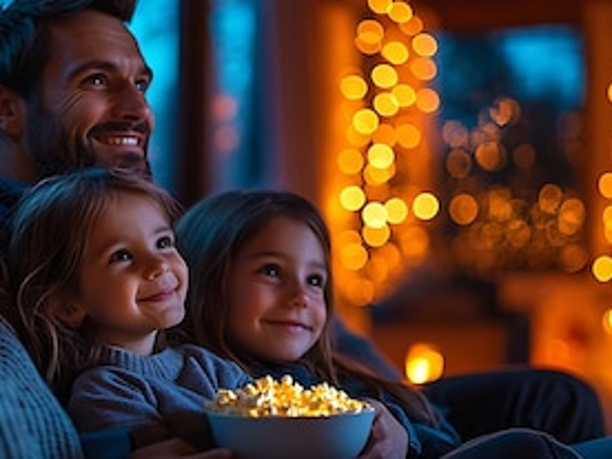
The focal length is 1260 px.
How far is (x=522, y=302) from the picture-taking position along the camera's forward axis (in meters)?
6.66

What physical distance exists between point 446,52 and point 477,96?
1.37 ft

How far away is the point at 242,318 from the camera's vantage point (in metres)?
1.88

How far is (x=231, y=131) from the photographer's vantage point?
18.1ft

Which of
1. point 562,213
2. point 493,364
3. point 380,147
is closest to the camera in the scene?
point 493,364

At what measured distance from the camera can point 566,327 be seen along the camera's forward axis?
6.68 metres

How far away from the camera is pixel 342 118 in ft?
20.6

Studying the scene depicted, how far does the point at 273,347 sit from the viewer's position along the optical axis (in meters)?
1.88

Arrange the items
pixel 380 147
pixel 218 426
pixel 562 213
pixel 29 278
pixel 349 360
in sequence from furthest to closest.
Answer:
pixel 562 213 > pixel 380 147 > pixel 349 360 > pixel 29 278 > pixel 218 426

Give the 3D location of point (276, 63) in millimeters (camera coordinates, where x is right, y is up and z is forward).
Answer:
(-133, 729, 5526)

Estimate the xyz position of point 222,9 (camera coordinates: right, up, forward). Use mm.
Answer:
(-366, 964, 5517)

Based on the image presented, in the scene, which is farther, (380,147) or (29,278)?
(380,147)

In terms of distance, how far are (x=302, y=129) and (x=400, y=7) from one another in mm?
1592

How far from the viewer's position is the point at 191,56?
15.7 ft

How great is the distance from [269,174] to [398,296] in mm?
942

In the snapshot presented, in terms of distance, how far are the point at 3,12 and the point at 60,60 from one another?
0.61 feet

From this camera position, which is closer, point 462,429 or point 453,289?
point 462,429

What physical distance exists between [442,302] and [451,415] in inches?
100

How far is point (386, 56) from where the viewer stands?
6649 mm

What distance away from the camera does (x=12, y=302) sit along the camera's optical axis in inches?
65.8

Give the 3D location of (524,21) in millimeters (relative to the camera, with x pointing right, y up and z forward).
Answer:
(1382, 1324, 8121)

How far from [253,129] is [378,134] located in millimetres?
866

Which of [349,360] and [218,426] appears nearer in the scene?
[218,426]
